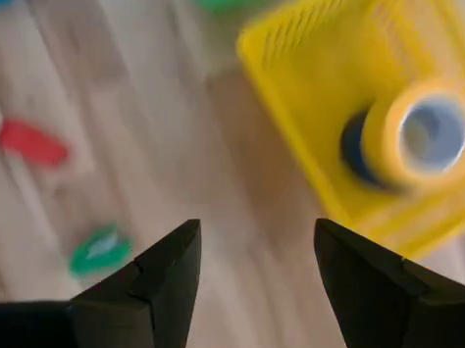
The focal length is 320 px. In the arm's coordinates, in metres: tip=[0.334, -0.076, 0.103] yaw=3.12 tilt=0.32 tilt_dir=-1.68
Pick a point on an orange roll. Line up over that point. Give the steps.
Orange roll: at (422, 132)
Where the gripper would land: (244, 196)
Offset right in the image ≈ 0.099 m
Offset up in the image ≈ 0.041 m
Image right, in the arm's axes = (cos(yaw), sin(yaw)) = (cos(3.12), sin(3.12)) = (-1.000, 0.022)
Image up, in the arm's axes = (-sin(yaw), cos(yaw)) = (-0.022, -1.000)
Move = offset right * image right + offset up * image up = 0.099 * (-1.000, 0.022) + 0.041 * (-0.022, -1.000) = (-0.100, -0.039) m
Goal = tip + move = (0.334, -0.076) + (-0.100, -0.039) = (0.234, -0.115) m
Distance to move = sqrt((-0.100)^2 + (-0.039)^2) = 0.107 m
Lined up before moving (within 0.02 m)? 0.107 >= 0.02, so no
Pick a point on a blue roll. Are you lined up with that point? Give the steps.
Blue roll: at (356, 148)
Where the gripper would land: (244, 196)
Offset right in the image ≈ 0.070 m
Offset up in the image ≈ 0.033 m
Image right, in the arm's axes = (cos(yaw), sin(yaw)) = (cos(3.12), sin(3.12)) = (-1.000, 0.022)
Image up, in the arm's axes = (-sin(yaw), cos(yaw)) = (-0.022, -1.000)
Move = offset right * image right + offset up * image up = 0.070 * (-1.000, 0.022) + 0.033 * (-0.022, -1.000) = (-0.071, -0.031) m
Goal = tip + move = (0.334, -0.076) + (-0.071, -0.031) = (0.263, -0.107) m
Distance to move = sqrt((-0.071)^2 + (-0.031)^2) = 0.077 m
Lined up (within 0.02 m)? 0.077 >= 0.02, so no
